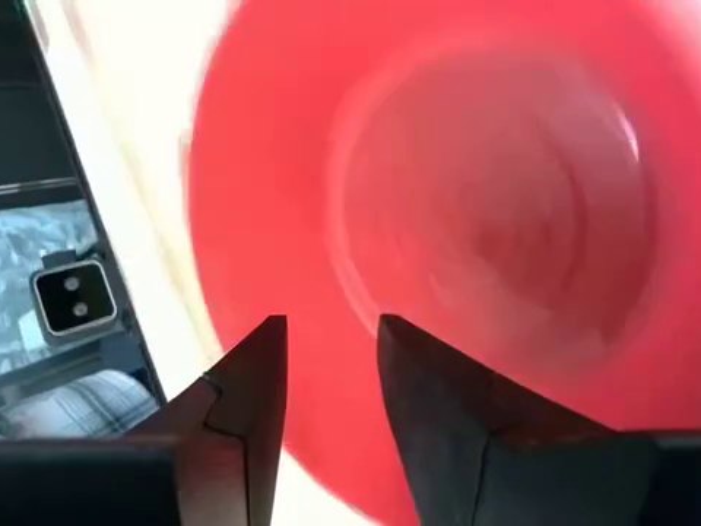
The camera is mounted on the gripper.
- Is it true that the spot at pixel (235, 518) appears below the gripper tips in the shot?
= Yes
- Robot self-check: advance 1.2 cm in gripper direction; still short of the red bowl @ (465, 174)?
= Yes
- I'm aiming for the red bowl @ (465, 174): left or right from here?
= right
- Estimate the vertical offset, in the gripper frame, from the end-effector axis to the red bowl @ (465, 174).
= Up by 3.4 cm
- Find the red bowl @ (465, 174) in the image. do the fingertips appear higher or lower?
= Lower
